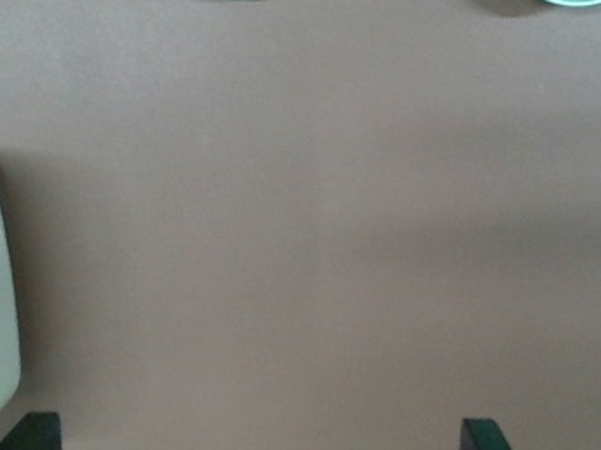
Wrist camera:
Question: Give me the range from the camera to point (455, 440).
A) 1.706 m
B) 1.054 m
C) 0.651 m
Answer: C

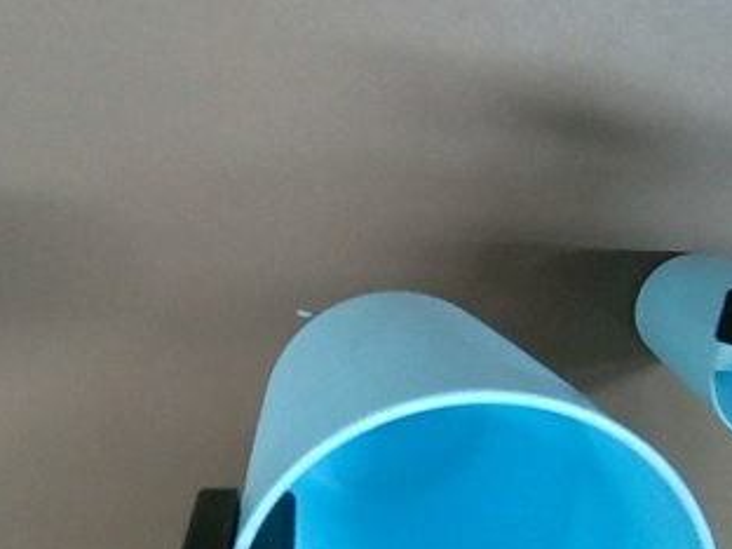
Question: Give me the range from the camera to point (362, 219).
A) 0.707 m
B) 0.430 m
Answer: B

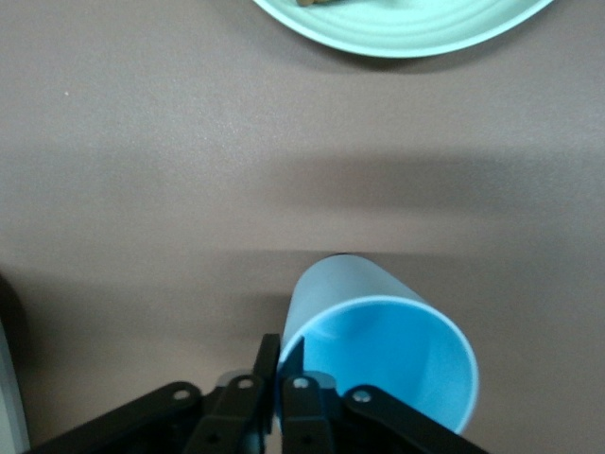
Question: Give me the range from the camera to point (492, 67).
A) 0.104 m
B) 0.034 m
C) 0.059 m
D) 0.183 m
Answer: D

